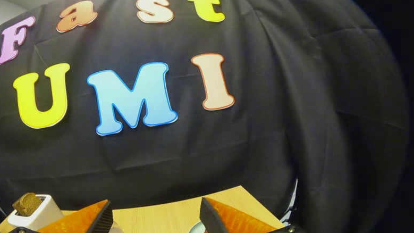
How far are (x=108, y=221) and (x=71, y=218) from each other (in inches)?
1.38

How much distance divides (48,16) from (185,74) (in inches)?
35.63

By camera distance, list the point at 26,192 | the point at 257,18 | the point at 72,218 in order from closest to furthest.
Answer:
the point at 72,218, the point at 26,192, the point at 257,18

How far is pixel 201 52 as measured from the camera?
815 mm

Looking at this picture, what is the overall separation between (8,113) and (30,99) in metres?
0.175

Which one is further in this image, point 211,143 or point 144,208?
point 211,143

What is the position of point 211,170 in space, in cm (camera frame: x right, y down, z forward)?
(3.0, 28.4, 77.2)

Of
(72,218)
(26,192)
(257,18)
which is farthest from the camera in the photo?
(257,18)

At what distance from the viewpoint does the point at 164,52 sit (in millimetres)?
753

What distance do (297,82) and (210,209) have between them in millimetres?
903

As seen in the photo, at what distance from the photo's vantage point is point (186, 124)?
748 millimetres

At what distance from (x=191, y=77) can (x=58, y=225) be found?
0.781 meters

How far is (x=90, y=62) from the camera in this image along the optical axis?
2.035 ft

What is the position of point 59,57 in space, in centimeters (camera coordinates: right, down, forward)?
(-66.3, -35.5, 55.2)

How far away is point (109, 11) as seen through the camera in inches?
26.12

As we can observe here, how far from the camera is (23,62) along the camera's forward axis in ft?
1.457

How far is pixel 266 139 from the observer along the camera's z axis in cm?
86.7

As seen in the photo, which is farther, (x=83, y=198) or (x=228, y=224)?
(x=83, y=198)

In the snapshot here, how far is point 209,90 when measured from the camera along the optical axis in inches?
31.39

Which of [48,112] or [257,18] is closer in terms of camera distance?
[48,112]

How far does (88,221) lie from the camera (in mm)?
76

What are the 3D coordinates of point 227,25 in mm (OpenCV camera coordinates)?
(171, -609, 896)

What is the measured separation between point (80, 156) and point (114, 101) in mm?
322
